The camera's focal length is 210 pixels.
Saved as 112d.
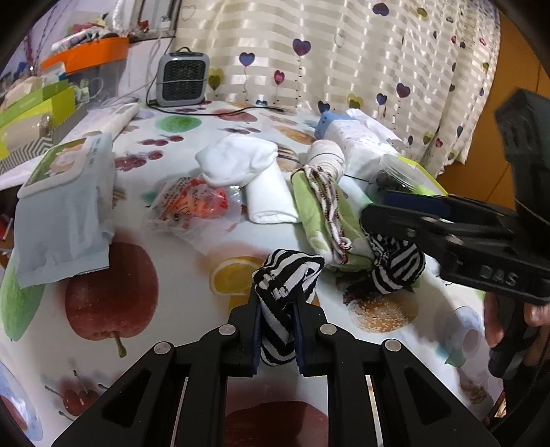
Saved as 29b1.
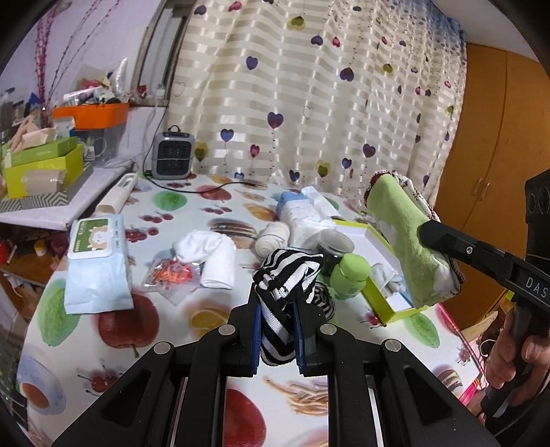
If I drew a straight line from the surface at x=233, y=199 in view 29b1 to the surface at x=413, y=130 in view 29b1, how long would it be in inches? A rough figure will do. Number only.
37

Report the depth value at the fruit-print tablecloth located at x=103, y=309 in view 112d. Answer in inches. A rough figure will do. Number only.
4

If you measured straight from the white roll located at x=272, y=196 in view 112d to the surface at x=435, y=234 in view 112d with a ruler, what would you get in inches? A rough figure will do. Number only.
5

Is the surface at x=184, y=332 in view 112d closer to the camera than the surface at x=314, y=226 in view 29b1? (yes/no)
yes

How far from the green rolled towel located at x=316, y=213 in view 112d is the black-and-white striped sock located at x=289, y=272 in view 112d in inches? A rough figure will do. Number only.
3

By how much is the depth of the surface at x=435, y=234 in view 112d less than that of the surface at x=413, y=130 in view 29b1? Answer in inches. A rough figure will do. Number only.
28

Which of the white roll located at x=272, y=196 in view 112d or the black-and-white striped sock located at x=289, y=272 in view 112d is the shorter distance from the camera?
black-and-white striped sock

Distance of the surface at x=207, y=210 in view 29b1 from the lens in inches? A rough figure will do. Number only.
18

